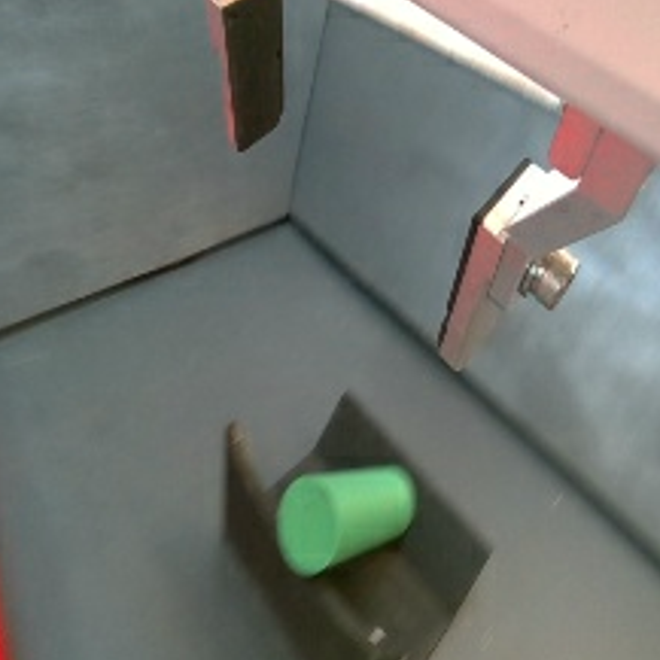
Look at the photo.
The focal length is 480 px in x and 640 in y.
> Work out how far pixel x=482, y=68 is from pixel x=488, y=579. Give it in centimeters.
Around 37 cm.
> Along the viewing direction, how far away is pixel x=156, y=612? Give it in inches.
That's 10 in.
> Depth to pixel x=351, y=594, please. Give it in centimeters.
Depth: 28 cm.
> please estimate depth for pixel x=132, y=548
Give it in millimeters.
280 mm.
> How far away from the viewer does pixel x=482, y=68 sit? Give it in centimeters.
Looks like 48 cm.
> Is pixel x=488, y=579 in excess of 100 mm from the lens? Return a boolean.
True
